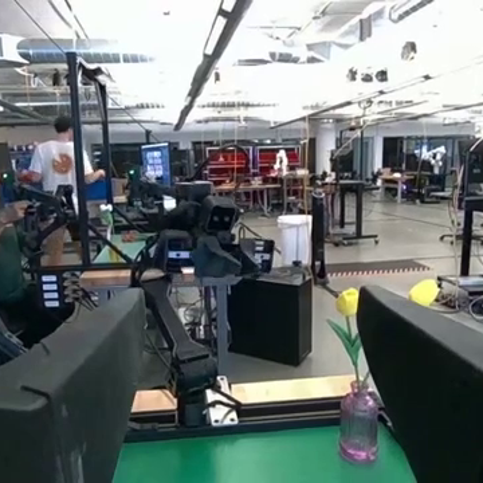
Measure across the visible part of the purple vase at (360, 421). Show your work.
True size: about 5.9 cm
Endpoints: (341, 421), (377, 421)
Size in the image = 377 - 341 = 36 px
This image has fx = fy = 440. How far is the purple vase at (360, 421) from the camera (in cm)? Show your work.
Distance from the camera = focal length * true size / size in the image = 440 * 5.9 / 36 = 72.1 cm
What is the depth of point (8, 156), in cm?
484.8
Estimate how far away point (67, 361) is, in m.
0.068
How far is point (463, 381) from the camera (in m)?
0.071
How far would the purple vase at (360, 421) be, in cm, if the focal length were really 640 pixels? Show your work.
Distance from the camera = focal length * true size / size in the image = 640 * 5.9 / 36 = 104.9 cm
